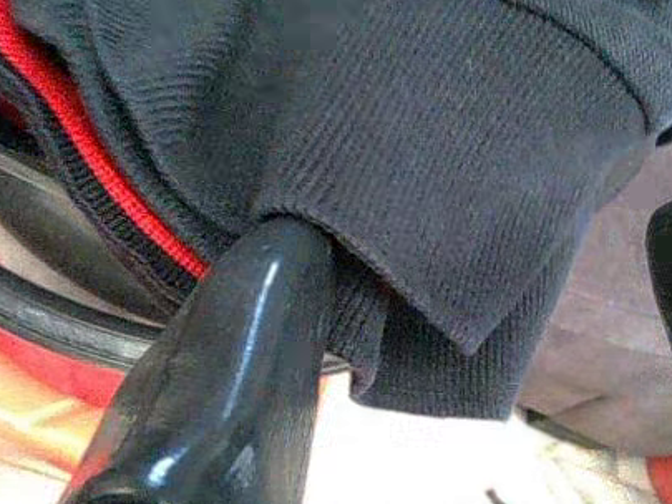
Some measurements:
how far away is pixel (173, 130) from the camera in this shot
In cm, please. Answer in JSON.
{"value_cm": 9.5}
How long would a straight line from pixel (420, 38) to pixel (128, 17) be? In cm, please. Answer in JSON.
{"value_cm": 4.2}
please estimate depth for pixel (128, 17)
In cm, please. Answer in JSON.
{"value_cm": 9.2}
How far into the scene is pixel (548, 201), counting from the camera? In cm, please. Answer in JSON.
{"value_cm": 10.9}
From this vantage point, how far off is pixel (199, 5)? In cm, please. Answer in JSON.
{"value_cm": 10.3}
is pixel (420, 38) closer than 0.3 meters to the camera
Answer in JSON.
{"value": true}
